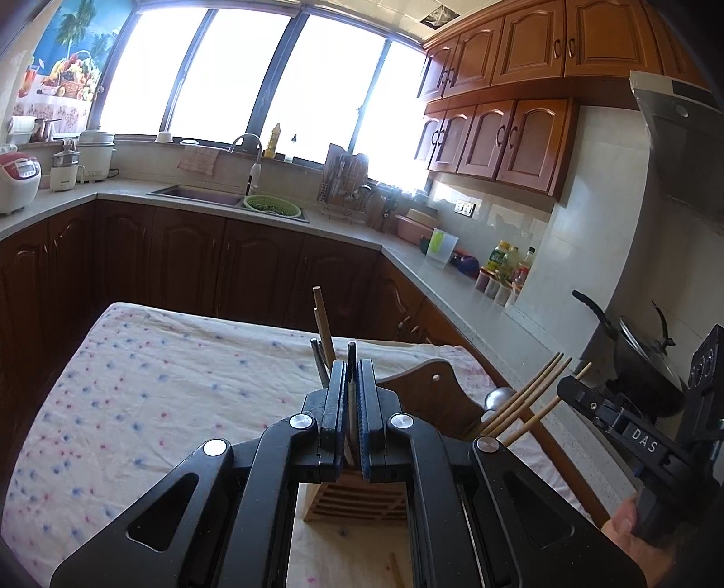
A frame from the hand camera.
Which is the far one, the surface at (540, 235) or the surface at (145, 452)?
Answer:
Looks like the surface at (540, 235).
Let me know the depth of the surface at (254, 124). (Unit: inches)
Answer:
Close to 59.3in.
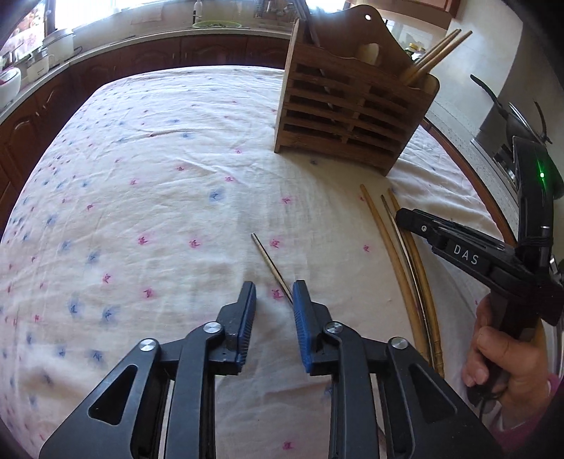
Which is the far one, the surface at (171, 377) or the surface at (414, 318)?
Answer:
Looks like the surface at (414, 318).
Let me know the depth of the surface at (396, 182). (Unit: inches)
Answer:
Close to 9.1in.
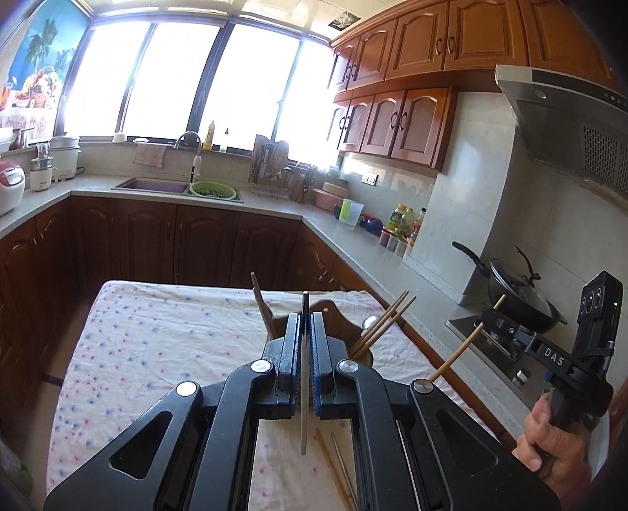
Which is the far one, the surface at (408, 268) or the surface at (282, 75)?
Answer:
Looks like the surface at (282, 75).
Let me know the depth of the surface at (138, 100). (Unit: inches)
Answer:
Close to 51.2in.
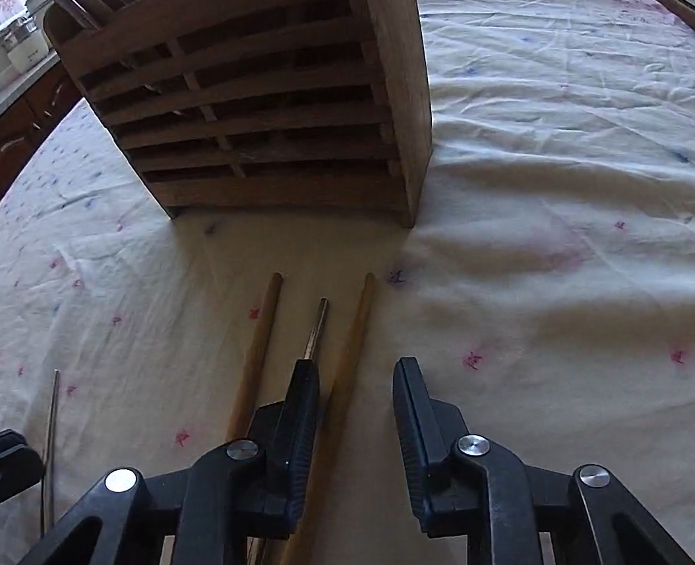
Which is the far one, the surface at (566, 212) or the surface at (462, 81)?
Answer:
Looks like the surface at (462, 81).
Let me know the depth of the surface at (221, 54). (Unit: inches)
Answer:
Close to 4.7in.
